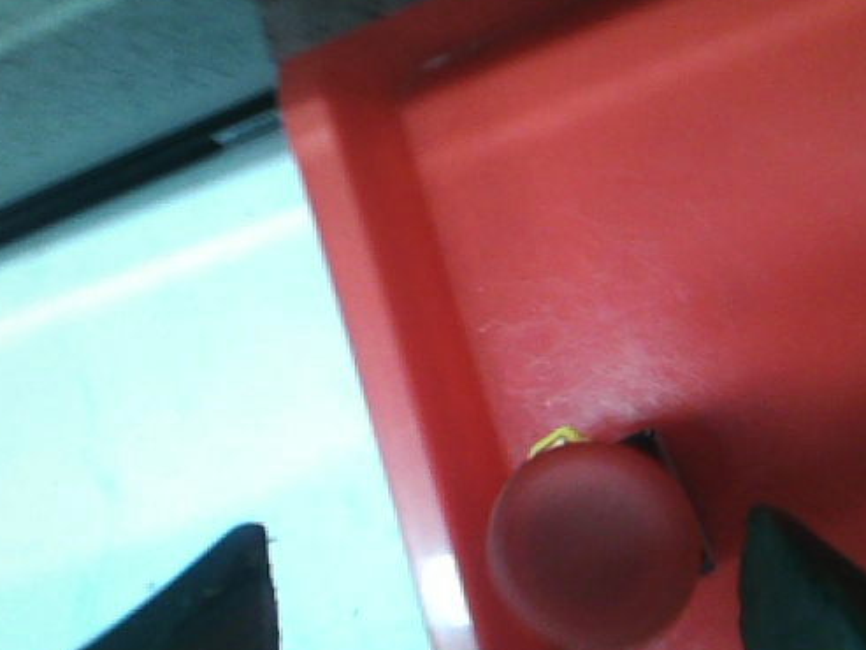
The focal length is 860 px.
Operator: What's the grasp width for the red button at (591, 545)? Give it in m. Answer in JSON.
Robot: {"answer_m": 0.04}
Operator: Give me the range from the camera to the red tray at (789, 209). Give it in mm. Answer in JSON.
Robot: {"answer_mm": 223}
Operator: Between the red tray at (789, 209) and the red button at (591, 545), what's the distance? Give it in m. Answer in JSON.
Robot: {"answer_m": 0.12}
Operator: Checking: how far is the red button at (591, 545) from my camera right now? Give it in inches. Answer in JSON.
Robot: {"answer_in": 6}
